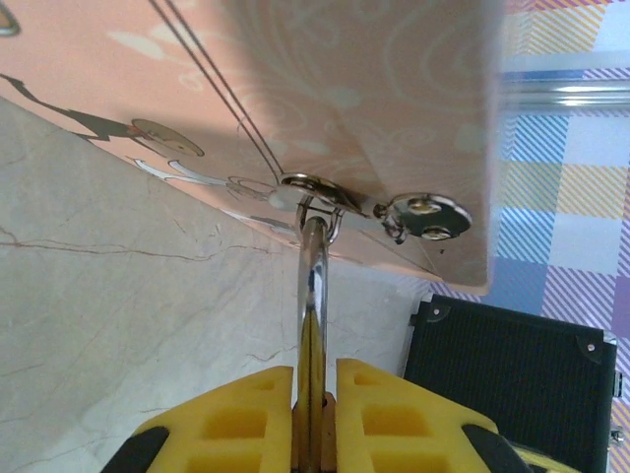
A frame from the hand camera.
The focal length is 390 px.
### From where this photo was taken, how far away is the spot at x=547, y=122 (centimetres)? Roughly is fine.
Approximately 67 centimetres.

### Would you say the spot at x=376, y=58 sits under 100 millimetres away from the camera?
Yes.

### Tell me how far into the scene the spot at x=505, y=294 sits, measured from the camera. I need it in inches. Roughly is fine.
Approximately 24 inches.

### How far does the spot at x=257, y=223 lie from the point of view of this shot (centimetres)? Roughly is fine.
Approximately 14 centimetres.

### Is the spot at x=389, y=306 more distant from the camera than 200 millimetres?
Yes.

